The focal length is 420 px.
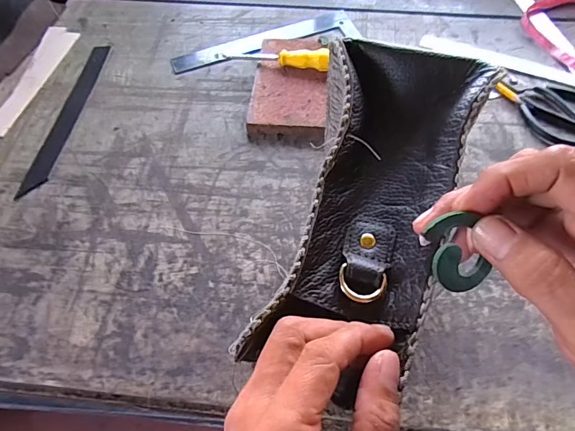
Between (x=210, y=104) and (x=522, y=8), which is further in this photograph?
(x=522, y=8)

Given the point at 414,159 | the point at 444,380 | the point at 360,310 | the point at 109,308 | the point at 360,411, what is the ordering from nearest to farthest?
the point at 360,411 → the point at 360,310 → the point at 414,159 → the point at 444,380 → the point at 109,308

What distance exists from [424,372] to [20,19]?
901mm

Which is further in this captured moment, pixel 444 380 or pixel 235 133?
pixel 235 133

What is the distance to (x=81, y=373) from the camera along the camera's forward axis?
17.14 inches

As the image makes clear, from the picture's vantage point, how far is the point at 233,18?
0.738m

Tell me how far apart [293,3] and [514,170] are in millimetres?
681

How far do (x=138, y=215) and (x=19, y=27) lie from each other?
517 millimetres

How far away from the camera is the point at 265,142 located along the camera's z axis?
0.581 metres

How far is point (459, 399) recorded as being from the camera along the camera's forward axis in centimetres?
40.1

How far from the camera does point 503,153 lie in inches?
22.00

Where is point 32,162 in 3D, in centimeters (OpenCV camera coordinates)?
(-36.1, -7.5, 58.9)

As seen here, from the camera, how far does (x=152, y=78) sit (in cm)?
66.9

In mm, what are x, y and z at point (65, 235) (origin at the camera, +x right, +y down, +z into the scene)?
(-278, 25, 522)

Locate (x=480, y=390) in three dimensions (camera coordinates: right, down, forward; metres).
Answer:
(0.186, 0.169, 0.405)

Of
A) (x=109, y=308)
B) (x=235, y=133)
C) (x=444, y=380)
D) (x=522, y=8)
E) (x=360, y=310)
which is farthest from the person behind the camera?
(x=522, y=8)

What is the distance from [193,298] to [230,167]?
185 millimetres

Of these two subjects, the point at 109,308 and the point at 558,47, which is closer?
the point at 109,308

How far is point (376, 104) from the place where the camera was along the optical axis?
0.857 feet

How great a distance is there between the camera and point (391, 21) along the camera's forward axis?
71.2 cm

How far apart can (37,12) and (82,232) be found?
52.6cm

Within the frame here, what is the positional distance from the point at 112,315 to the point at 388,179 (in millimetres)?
358

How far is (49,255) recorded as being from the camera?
50.9cm
